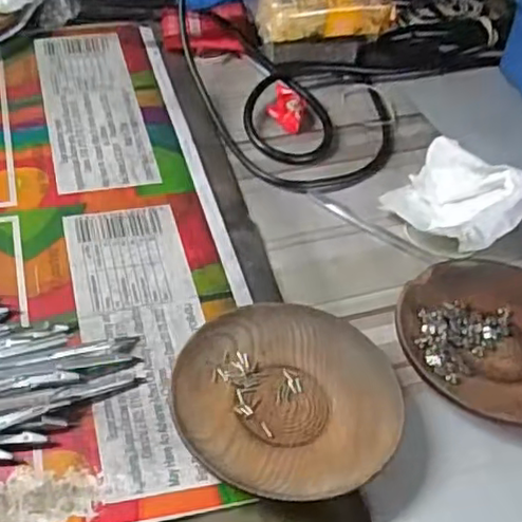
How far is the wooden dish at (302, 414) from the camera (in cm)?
35.2
